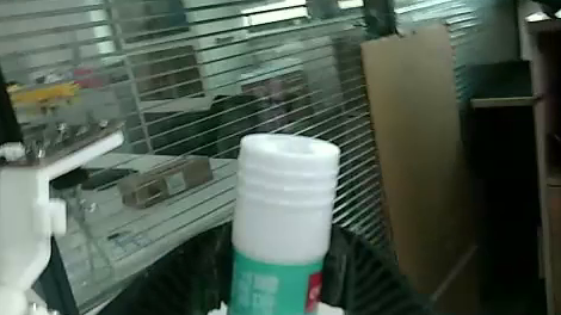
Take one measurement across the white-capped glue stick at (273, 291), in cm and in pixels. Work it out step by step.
Actual size ≈ 2.0 cm
Edge pixels: (230, 288), (319, 295)
Apparent size = √((319 - 230)² + (295 - 288)²) = 89 px
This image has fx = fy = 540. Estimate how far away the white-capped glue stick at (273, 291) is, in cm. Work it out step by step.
Distance = focal length · actual size / apparent size = 540 · 2.0 / 89 = 12.1 cm
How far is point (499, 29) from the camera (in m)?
1.837
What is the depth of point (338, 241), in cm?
12.7
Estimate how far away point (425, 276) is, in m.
1.351
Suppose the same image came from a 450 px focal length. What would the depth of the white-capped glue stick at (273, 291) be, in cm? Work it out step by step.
Distance = focal length · actual size / apparent size = 450 · 2.0 / 89 = 10.1 cm
